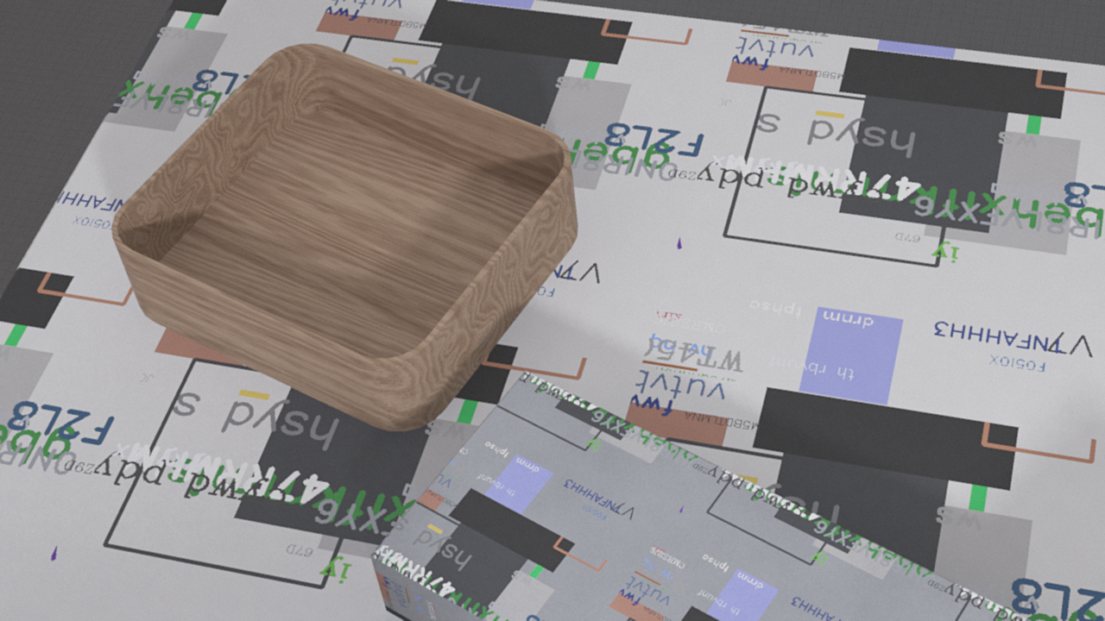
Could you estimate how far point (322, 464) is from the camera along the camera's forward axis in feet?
2.025

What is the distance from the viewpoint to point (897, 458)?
1.969 feet

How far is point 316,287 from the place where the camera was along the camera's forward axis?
2.176 ft

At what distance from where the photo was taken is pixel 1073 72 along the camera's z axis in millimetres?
705

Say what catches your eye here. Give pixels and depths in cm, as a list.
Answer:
- tray [350,233]: 67.9 cm

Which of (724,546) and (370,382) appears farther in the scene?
(370,382)

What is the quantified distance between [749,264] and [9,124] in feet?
4.427

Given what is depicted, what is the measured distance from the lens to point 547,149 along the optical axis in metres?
0.661

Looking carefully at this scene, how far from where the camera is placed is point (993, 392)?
2.013 feet

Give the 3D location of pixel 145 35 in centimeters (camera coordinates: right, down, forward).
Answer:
(-41.8, -28.2, 191.9)

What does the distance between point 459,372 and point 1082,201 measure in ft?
0.755

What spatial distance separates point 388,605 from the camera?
57.4 centimetres

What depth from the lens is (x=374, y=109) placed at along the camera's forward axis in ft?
2.307

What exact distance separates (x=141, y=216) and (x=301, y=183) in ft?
0.216

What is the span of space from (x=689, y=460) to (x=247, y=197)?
22.0cm

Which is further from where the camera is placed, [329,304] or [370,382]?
[329,304]

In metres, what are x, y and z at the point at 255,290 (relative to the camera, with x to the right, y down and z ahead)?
(-0.106, -0.007, 0.665)

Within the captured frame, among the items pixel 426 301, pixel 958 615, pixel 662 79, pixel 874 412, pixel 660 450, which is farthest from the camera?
pixel 662 79
